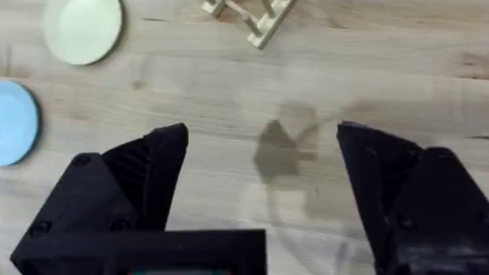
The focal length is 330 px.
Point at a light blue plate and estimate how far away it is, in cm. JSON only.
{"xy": [4, 114], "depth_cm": 44.6}
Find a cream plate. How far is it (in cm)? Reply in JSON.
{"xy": [82, 18], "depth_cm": 42.9}
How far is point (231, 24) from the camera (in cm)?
39.1
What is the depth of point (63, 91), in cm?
43.3
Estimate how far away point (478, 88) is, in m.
0.334
